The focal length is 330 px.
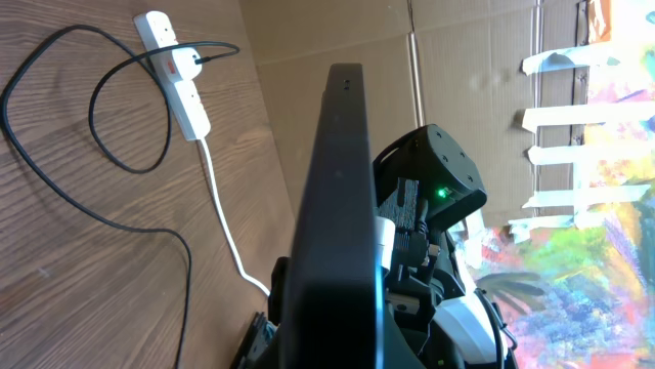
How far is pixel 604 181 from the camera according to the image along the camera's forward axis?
36.24 inches

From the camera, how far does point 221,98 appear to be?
2.387 ft

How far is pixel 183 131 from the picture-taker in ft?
1.893

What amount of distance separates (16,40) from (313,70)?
2.225ft

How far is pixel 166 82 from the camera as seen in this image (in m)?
0.534

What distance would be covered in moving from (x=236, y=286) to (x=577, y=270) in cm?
103.2

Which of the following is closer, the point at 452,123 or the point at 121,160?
the point at 121,160

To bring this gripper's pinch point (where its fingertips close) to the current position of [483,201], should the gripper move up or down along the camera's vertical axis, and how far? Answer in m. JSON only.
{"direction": "up", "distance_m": 0.022}

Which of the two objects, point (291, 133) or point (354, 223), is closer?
point (354, 223)

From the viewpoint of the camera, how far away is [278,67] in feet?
3.084

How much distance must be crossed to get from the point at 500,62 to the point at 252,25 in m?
0.667

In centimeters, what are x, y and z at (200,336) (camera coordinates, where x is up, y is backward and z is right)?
(-25.0, -54.6, -21.2)

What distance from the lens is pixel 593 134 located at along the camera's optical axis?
879 mm

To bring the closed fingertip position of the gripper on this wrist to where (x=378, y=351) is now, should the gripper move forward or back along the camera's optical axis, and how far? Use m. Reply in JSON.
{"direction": "back", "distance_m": 0.046}

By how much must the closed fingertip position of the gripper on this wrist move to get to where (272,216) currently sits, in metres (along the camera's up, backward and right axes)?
(-0.054, -0.826, -0.153)

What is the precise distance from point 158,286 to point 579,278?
46.97 inches

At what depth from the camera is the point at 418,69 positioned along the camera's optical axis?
0.885m

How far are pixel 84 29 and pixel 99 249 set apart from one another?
0.272 meters

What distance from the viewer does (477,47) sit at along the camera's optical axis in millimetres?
846

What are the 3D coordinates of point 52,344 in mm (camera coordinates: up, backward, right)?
(-157, -325, -272)

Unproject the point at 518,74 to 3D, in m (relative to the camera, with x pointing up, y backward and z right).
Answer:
(0.286, -0.853, 0.490)

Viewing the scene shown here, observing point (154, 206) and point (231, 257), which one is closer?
point (154, 206)

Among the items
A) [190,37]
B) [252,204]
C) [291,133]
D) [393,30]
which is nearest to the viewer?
[190,37]

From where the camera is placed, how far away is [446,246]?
0.966ft

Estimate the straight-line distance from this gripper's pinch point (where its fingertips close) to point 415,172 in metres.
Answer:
0.146

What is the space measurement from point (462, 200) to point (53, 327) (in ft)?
1.320

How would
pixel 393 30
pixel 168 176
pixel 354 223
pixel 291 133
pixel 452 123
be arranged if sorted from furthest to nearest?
pixel 291 133
pixel 452 123
pixel 393 30
pixel 168 176
pixel 354 223
